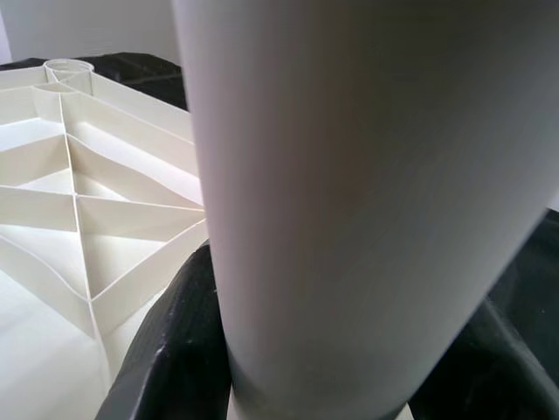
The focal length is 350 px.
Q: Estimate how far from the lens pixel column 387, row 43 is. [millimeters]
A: 36
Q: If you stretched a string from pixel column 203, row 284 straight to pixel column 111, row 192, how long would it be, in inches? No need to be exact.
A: 9
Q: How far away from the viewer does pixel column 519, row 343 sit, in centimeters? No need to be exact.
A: 6
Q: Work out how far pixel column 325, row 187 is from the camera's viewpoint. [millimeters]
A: 45
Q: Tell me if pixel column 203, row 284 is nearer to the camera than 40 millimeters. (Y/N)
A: N
